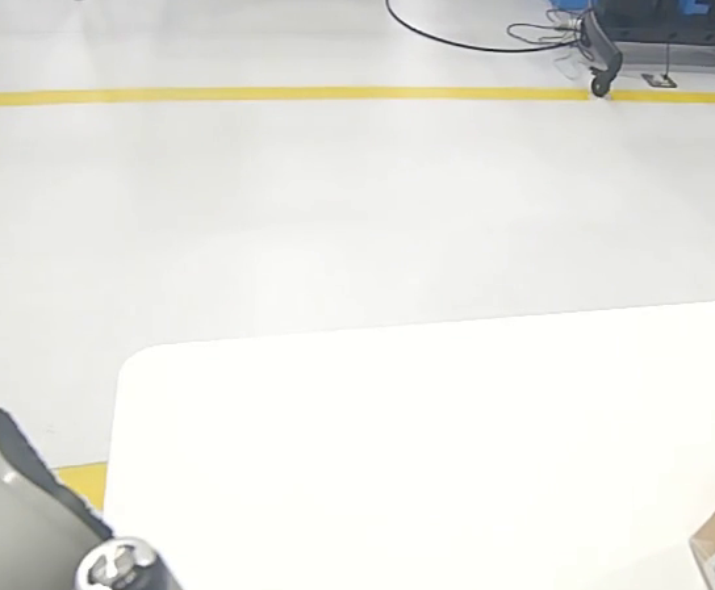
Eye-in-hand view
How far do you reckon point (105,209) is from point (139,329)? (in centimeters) It comes to 46.6 centimeters.
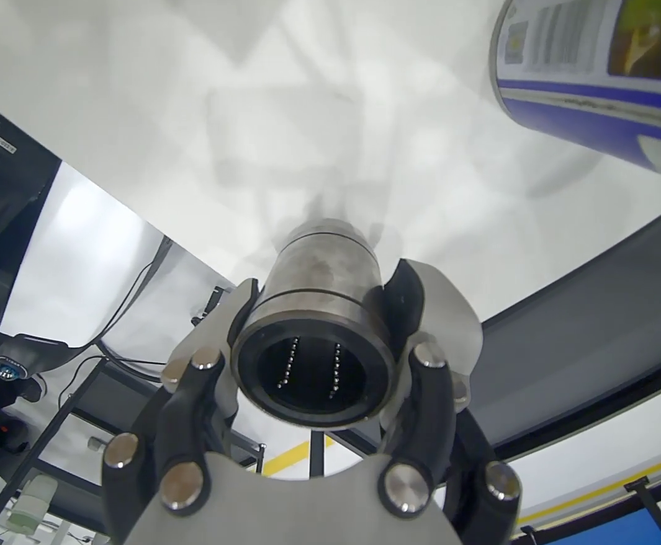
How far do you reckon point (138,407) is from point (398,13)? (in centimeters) It comes to 137.1 centimeters.
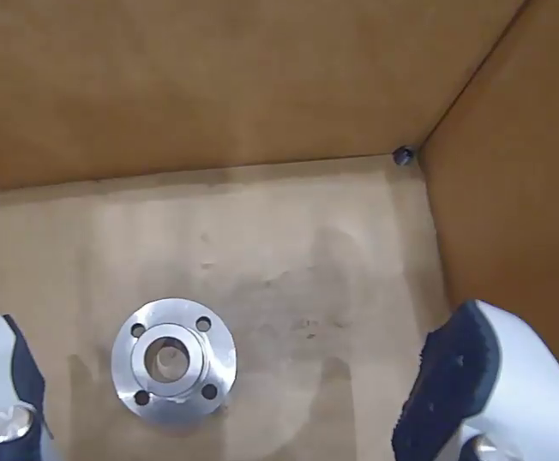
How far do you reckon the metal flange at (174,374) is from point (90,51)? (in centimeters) It comes to 12.8 centimeters.
